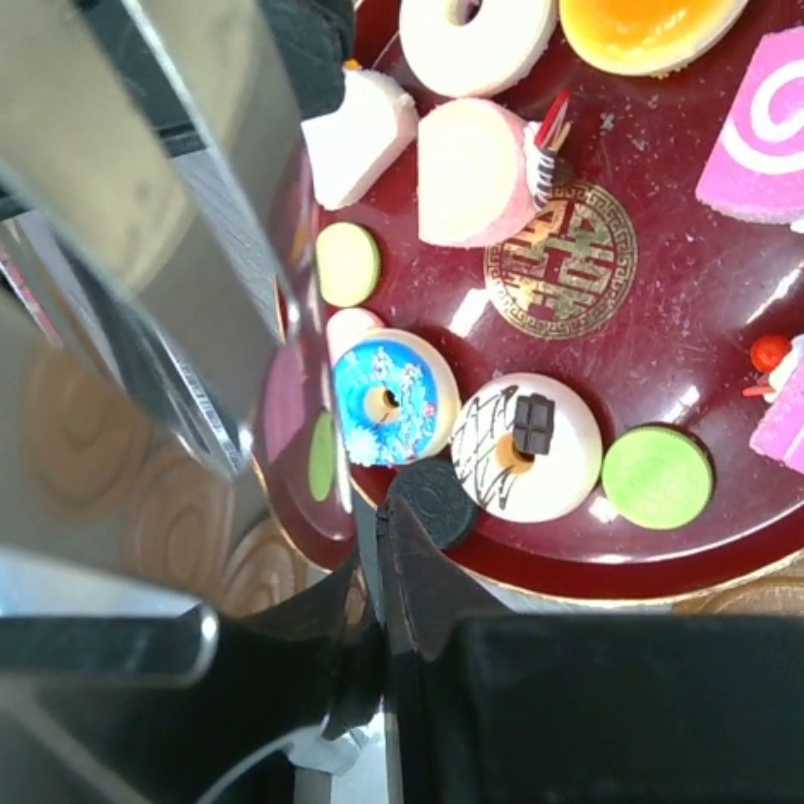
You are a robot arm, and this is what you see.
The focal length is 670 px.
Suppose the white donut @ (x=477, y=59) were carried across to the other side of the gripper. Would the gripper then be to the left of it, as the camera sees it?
No.
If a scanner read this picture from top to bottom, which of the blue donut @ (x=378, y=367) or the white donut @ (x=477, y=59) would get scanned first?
The white donut.
